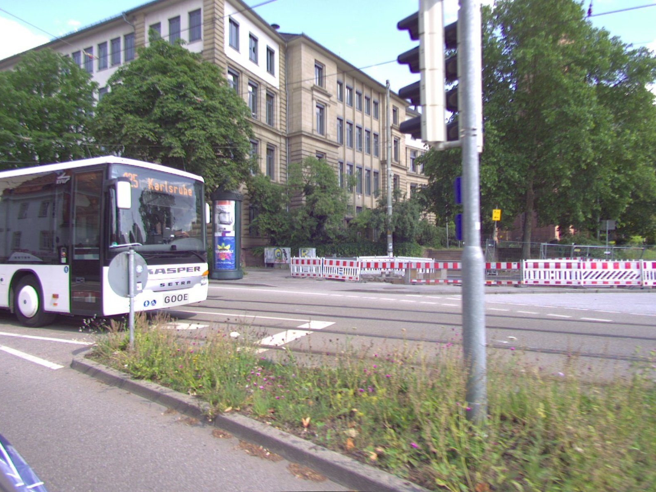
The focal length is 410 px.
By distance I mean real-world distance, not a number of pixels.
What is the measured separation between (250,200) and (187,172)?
73.4 feet

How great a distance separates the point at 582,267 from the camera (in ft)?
52.3

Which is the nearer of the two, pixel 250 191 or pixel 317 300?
pixel 317 300

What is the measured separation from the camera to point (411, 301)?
464 inches

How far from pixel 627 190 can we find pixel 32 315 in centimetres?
3263

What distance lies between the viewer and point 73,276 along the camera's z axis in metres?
7.27

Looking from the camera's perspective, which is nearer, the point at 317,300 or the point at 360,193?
the point at 317,300

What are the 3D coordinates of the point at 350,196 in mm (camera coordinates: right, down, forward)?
(1598, -3435, 29106)

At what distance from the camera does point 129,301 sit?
728cm

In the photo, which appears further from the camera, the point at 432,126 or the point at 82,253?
the point at 82,253

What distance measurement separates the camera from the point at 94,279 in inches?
273

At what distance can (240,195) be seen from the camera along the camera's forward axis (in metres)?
21.3

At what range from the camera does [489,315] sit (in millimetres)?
8698

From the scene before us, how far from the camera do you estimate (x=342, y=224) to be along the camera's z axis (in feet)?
93.7

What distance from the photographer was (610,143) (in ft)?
85.5

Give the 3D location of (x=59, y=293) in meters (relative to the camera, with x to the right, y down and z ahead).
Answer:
(-4.91, 0.84, 7.46)

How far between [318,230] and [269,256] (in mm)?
3959

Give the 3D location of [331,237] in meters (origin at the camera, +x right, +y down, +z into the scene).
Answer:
(0.24, -0.57, 27.53)

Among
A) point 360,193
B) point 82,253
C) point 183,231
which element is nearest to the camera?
point 82,253

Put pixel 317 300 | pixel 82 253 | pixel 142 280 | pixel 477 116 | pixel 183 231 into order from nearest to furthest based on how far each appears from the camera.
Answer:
pixel 477 116 < pixel 142 280 < pixel 82 253 < pixel 183 231 < pixel 317 300

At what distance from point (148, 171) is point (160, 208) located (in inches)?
72.2

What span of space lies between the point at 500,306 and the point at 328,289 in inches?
291

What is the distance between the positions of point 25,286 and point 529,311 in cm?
1064
